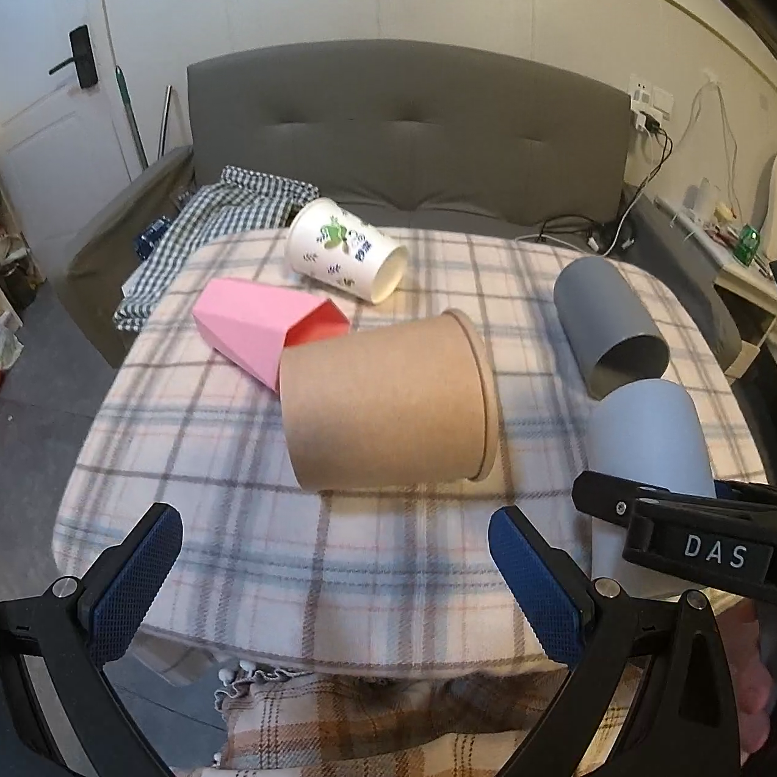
1. Suppose the white cup located at [332, 246] and the brown paper cup located at [397, 403] were aligned directly in front of the lens, one behind the other. Which would hide the other, the white cup located at [332, 246] or the brown paper cup located at [397, 403]?
the brown paper cup
2. If a flash went off at the camera, which object would its light reach last, the brown paper cup located at [397, 403] or the white cup located at [332, 246]?
the white cup
